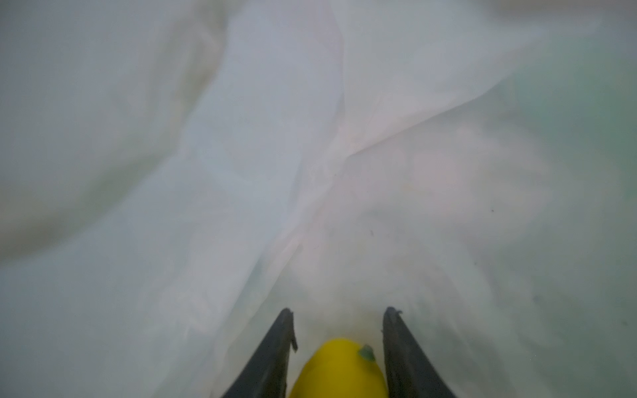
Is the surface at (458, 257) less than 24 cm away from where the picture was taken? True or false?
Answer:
True.
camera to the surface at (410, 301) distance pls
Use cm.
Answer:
11.1 cm.
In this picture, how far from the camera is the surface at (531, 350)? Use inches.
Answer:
3.6 in.
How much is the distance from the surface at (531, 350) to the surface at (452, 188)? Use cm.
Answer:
7.1 cm.
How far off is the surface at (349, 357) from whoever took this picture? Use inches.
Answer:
3.5 in.
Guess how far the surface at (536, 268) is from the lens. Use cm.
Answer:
9.7 cm.
